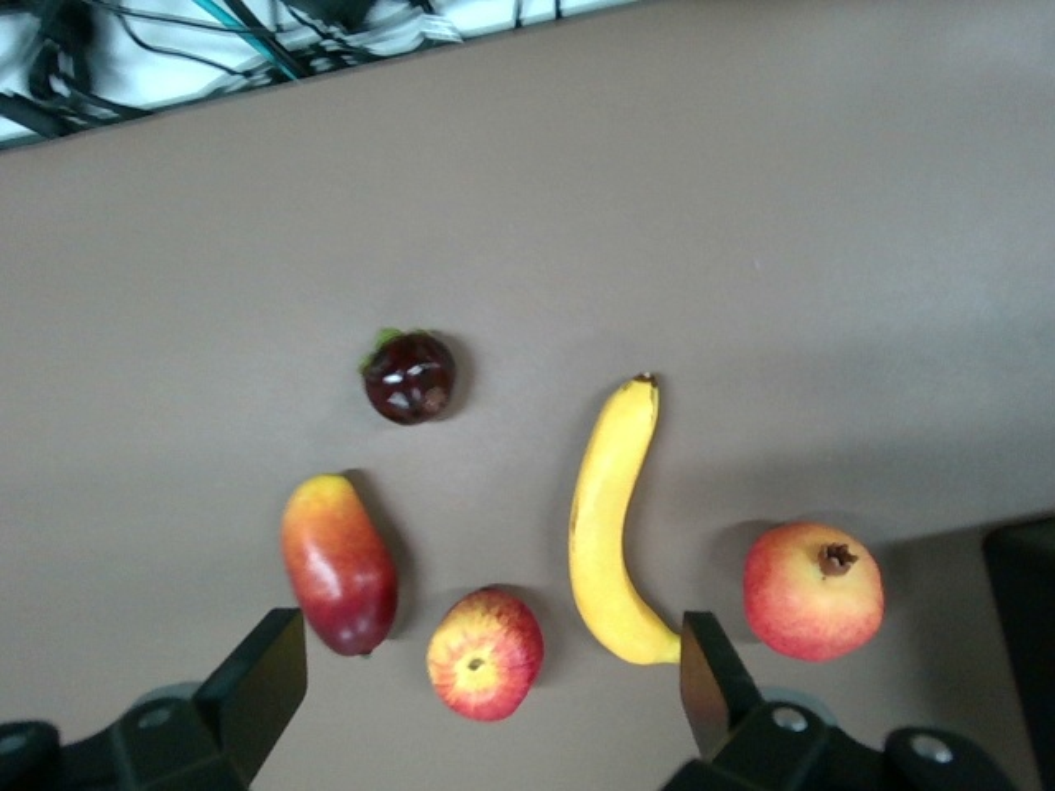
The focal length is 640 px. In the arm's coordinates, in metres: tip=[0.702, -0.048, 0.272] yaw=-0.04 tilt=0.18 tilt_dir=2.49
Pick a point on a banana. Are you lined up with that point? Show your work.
Banana: pixel (614, 521)
Going straight down, the gripper lands at: (573, 506)
Offset right in the picture ≈ 0.025 m
Offset up in the picture ≈ -0.009 m
Picture right, in the arm's axes = (cos(yaw), sin(yaw)) = (cos(-0.04), sin(-0.04)) = (0.999, -0.040)
Picture up, in the arm's axes = (-sin(yaw), cos(yaw)) = (0.040, 0.999)
Move = offset right × picture right + offset up × picture up = 0.025 × (0.999, -0.040) + (-0.009) × (0.040, 0.999) = (0.025, -0.010) m
Target = tip + move = (0.702, -0.048) + (0.025, -0.010) = (0.727, -0.058) m
Distance to move = √(0.025² + (-0.010)²) = 0.027 m
Lined up (within 0.02 m)? 0.027 ≥ 0.02, so no
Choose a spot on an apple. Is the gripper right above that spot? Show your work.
Apple: pixel (485, 653)
Going straight down, the gripper lands at: (573, 506)
Offset right in the picture ≈ -0.052 m
Offset up in the picture ≈ -0.084 m
Picture right, in the arm's axes = (cos(yaw), sin(yaw)) = (cos(-0.04), sin(-0.04)) = (0.999, -0.040)
Picture up, in the arm's axes = (-sin(yaw), cos(yaw)) = (0.040, 0.999)
Move = offset right × picture right + offset up × picture up = -0.052 × (0.999, -0.040) + (-0.084) × (0.040, 0.999) = (-0.055, -0.082) m
Target = tip + move = (0.702, -0.048) + (-0.055, -0.082) = (0.647, -0.130) m
Distance to move = √((-0.055)² + (-0.082)²) = 0.099 m
Lined up (within 0.02 m)? 0.099 ≥ 0.02, so no
